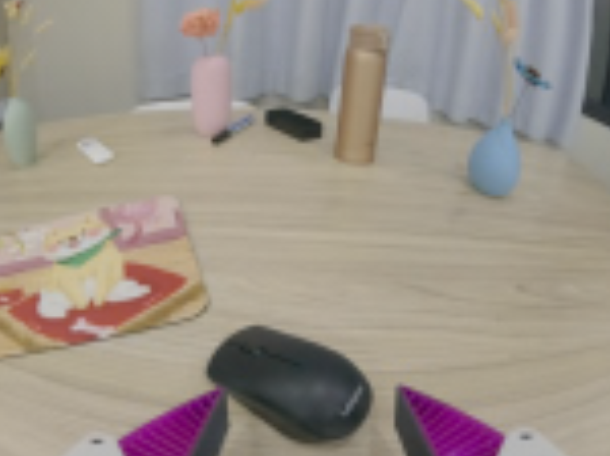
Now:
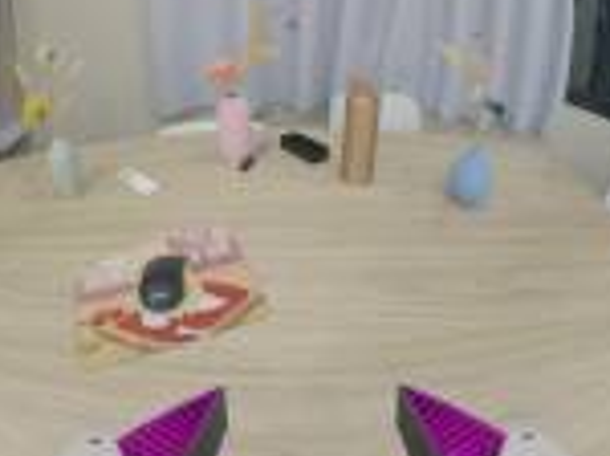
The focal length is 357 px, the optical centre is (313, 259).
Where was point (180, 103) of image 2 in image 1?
[168, 88]
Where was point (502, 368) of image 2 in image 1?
[558, 409]
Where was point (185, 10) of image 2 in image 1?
out of view
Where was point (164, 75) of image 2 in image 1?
[153, 56]
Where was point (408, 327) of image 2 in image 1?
[423, 347]
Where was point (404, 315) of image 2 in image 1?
[417, 328]
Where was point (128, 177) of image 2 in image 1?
[84, 146]
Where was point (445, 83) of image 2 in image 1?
[458, 80]
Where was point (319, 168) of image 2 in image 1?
[308, 145]
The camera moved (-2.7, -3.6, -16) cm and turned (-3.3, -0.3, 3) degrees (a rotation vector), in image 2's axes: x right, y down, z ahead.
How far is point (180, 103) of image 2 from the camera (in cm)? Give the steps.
In image 1: (168, 88)
Lens distortion: too large to triangulate
Estimated depth ≈ 117.8 cm
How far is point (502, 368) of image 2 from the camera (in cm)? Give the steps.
In image 1: (558, 409)
Lens distortion: too large to triangulate
Estimated depth ≈ 38.5 cm
